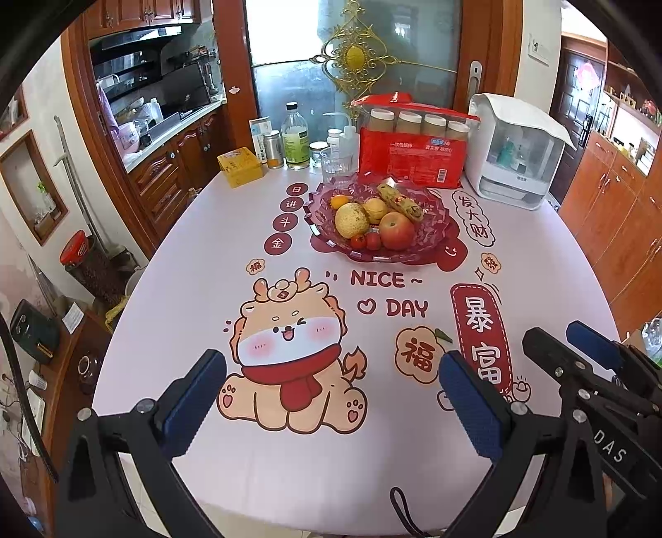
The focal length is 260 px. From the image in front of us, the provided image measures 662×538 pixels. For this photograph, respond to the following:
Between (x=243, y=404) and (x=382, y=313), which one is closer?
(x=243, y=404)

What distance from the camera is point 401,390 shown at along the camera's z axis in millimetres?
306

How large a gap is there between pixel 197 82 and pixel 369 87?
163.0cm

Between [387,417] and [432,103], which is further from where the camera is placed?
[432,103]

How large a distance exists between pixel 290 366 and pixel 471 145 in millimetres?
684

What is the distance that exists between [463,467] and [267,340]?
331 mm

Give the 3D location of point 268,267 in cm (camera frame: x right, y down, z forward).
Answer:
(-10.8, -2.2, 44.4)

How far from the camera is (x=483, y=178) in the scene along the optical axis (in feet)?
1.764

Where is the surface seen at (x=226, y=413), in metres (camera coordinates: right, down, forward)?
(-0.138, 0.178, 0.289)

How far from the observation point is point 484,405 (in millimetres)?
67

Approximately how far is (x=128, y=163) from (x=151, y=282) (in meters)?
1.006

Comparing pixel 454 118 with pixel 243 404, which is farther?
pixel 454 118

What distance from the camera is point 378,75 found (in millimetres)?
519

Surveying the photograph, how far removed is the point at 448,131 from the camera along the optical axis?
484 millimetres

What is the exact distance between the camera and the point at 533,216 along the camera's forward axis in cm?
54.1

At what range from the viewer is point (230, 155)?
675 mm

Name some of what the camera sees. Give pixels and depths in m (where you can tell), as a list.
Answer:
- rough yellowish fruit [351,220]: 0.432 m
- white dish cabinet [519,153]: 0.454 m
- red glass fruit dish [439,232]
- red apple [396,230]: 0.419 m
- yellow tin [240,168]: 0.612 m
- round table [174,298]: 0.408 m

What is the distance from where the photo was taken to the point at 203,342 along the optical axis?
356 millimetres
